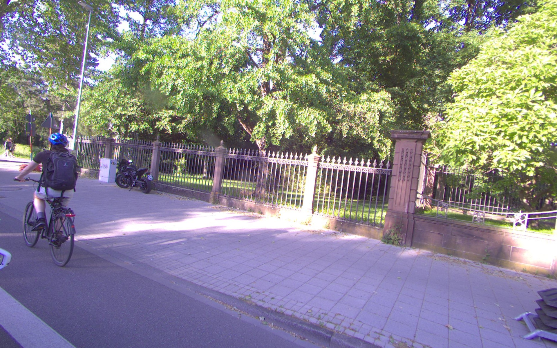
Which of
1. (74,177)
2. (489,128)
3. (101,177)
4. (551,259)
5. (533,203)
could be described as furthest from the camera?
(101,177)

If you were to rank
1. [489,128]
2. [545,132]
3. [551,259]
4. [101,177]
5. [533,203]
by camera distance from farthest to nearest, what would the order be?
[101,177] → [533,203] → [551,259] → [489,128] → [545,132]

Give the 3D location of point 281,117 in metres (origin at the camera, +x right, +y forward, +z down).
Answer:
(0.05, 8.31, -1.81)

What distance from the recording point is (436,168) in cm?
1360

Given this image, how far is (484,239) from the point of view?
6.24 metres

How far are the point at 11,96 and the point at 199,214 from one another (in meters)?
19.5

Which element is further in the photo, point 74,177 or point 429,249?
point 429,249

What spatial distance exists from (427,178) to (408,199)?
784 centimetres

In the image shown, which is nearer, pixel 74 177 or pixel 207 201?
pixel 74 177

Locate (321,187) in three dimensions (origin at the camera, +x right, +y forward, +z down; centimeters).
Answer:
(124, 856, 17)

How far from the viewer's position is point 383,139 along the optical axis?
1021 cm

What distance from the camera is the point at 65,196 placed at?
3.89m

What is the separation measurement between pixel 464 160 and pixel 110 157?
14721 mm

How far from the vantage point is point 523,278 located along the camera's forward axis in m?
5.36

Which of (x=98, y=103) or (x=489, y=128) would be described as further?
(x=98, y=103)

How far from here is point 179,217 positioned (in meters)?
7.68

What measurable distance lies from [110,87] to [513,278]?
1932 cm

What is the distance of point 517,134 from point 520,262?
280 centimetres

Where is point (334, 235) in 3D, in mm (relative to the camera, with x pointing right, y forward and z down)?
(1403, 7397, 1328)

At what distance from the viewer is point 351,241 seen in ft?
22.6

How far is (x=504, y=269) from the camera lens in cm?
592

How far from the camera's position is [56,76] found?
81.4 ft

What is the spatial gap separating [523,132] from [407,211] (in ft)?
9.20
